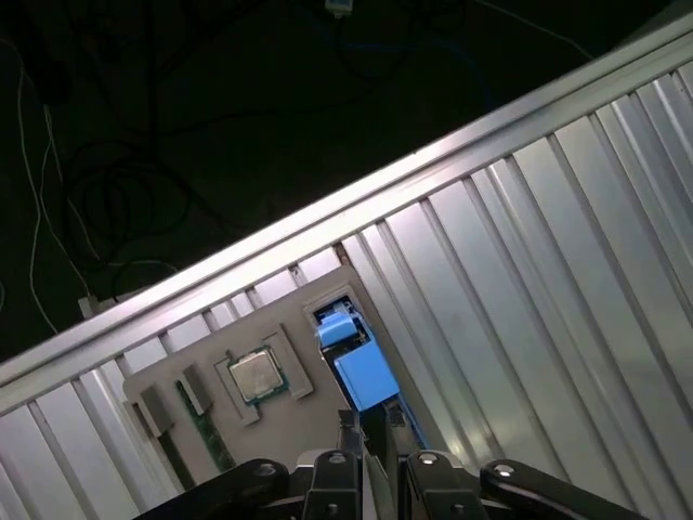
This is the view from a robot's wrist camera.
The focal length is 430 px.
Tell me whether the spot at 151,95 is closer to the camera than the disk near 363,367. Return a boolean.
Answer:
False
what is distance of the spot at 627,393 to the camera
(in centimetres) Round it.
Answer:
36 cm
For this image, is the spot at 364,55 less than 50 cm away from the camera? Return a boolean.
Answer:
False
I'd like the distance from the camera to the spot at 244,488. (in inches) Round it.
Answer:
4 in
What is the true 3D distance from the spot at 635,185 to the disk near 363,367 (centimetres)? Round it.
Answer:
31 cm
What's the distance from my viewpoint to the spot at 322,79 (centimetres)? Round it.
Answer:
118 cm
